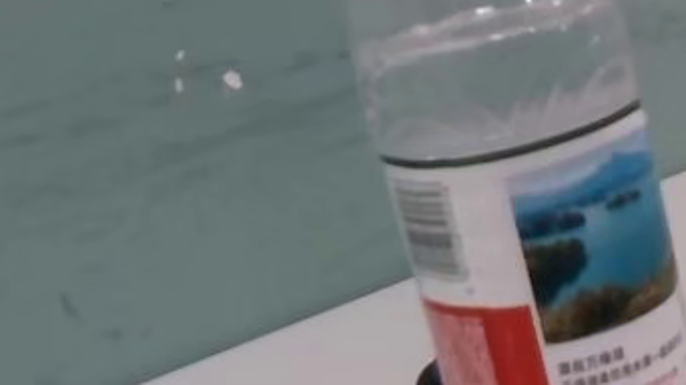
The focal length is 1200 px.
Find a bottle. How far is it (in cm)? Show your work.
Position in the image: (496, 77)
Edge pixels: (389, 176), (645, 121)
Size in pixels = sqrt((645 - 389)^2 + (176 - 121)^2) = 262 px
Physical size ≈ 6.0 cm
Distance from the camera = focal length * physical size / size in pixels = 1200 * 6.0 / 262 = 27.5 cm
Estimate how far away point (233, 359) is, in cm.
56.7
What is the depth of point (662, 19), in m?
0.647
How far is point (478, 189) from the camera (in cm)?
27.3
